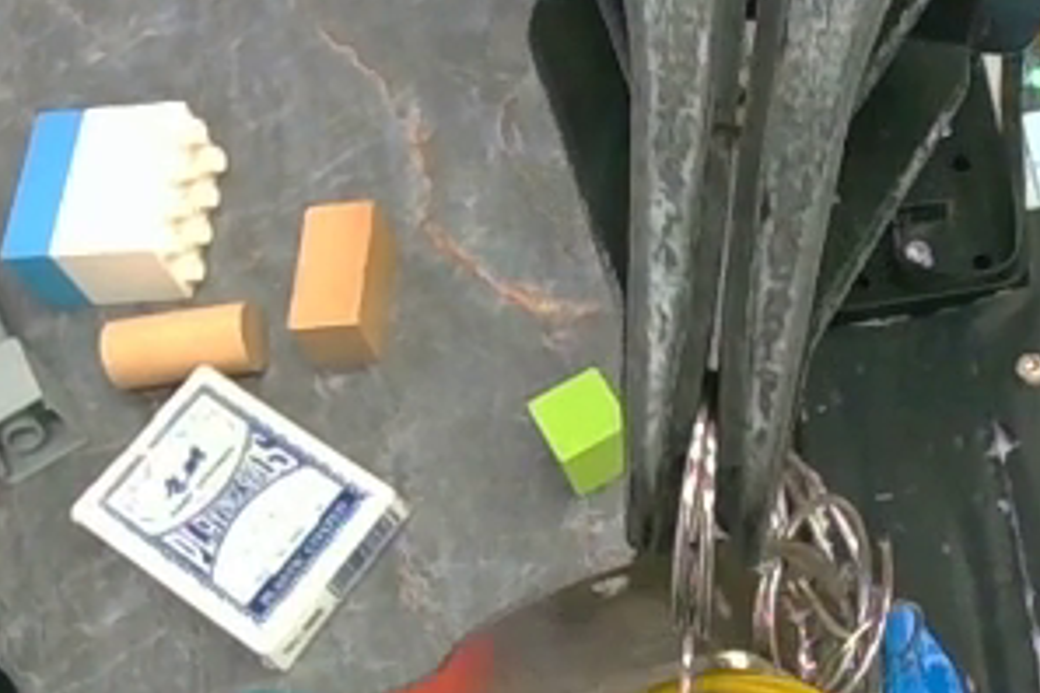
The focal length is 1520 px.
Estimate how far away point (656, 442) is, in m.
0.130
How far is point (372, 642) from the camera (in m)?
0.475
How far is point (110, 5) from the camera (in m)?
0.606
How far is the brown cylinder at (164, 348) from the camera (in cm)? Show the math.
Actual size ≈ 5.6 cm
Edge pixels: (99, 358), (262, 335)
Size in pixels = √((262 − 99)² + (358 − 335)²) = 165 px
Distance = focal length × actual size ÷ size in pixels = 1520 × 5.6 ÷ 165 = 51.6 cm
